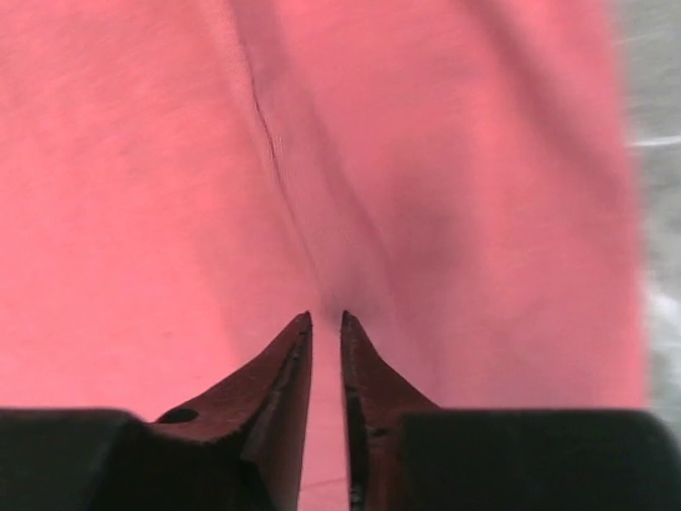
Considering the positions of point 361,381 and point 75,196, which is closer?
point 361,381

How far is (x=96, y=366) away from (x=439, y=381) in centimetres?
13.6

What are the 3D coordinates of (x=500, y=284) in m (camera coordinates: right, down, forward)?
(0.054, 0.010, 0.166)

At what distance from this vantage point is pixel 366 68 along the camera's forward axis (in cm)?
12.8

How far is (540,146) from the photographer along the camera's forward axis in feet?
0.46

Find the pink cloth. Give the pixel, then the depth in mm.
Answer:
(119,154), 144 mm

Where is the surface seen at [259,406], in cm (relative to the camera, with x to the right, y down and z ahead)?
(-1.3, 2.5, 8.0)

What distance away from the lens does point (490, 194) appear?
0.487ft

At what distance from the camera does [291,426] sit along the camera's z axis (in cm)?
10.4

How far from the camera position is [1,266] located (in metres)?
0.17

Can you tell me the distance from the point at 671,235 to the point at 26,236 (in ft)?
0.69

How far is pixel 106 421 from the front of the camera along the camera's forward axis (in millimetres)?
34

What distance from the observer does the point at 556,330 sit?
0.18m

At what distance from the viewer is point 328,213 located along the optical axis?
154 mm

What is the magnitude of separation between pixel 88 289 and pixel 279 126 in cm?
9.3

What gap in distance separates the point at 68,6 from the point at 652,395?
0.800ft

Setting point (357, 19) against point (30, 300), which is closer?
point (357, 19)

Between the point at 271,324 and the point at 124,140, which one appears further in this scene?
the point at 271,324
